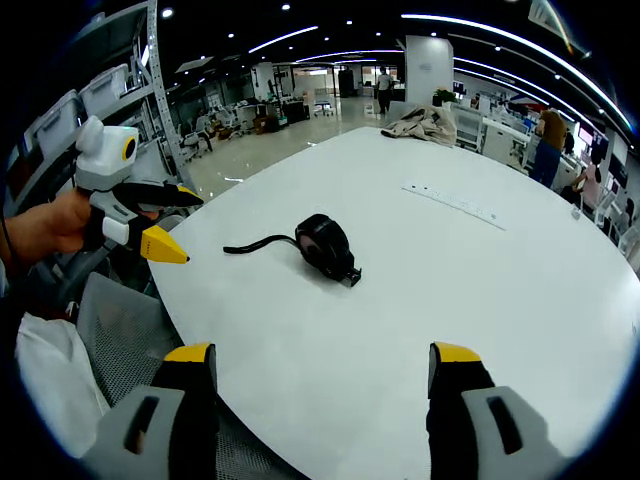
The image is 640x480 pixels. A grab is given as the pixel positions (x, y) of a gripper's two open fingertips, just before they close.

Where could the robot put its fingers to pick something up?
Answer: [[290, 237], [348, 234]]

